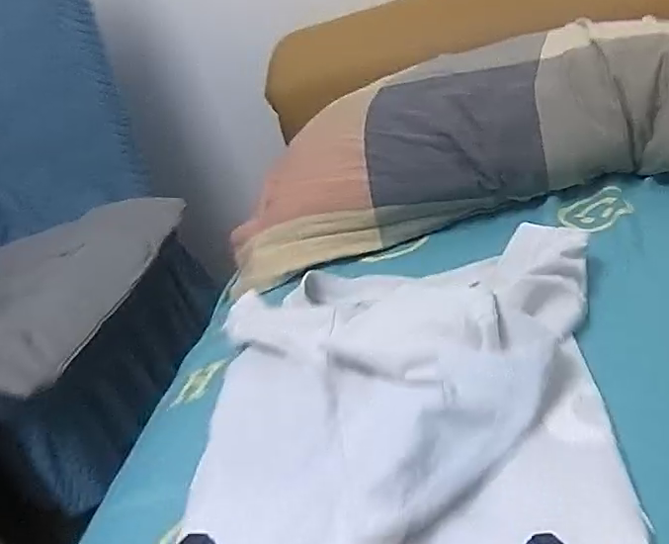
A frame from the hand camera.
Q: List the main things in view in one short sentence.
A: A white garment lies on a bed with a turquoise patterned sheet, a multicoloured pillow and a tan headboard, beside something draped in blue fabric with a grey item on it.
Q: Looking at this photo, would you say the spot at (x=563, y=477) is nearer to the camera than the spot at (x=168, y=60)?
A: Yes
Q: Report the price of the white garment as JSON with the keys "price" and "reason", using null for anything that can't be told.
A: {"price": null, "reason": "The photo does not show what the garment cost."}
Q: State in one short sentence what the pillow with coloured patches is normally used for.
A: It is normally used to support a person's head while they rest or sleep.
